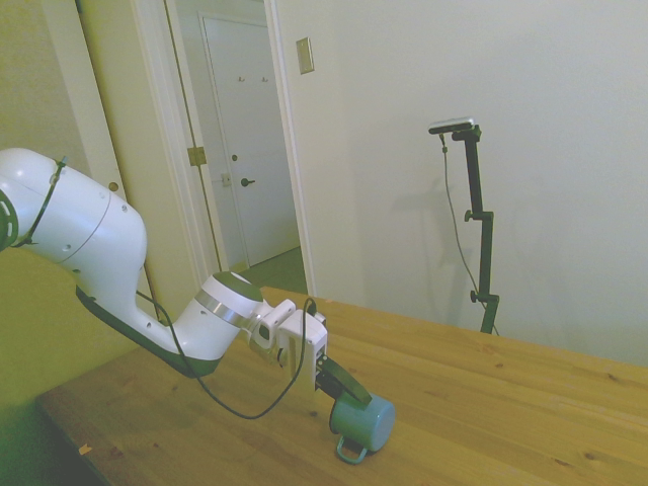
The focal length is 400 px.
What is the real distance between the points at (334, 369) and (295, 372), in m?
0.11
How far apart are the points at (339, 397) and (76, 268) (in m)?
0.43
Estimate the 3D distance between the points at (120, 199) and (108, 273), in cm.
9.3
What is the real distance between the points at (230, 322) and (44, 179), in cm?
32.6
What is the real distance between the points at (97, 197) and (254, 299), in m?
0.29
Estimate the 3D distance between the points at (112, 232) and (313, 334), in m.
0.31
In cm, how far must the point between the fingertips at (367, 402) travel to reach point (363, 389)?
2.7
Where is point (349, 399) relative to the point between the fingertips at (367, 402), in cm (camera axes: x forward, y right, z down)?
1.9, -2.6, 0.3
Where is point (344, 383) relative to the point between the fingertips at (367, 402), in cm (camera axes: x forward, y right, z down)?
-0.9, -3.6, -3.4
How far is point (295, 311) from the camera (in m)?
0.65
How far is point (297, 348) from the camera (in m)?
0.65
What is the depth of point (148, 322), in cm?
56.8
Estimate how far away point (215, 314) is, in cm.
62.7
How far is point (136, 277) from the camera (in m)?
0.52
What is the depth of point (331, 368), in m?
0.64
